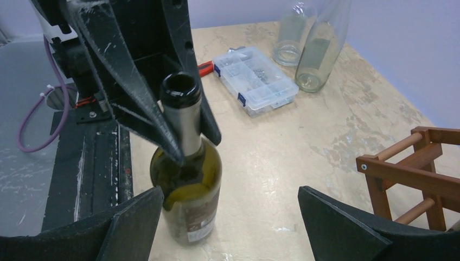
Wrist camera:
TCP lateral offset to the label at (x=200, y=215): 3.4 cm left
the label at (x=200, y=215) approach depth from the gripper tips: 4.9 cm
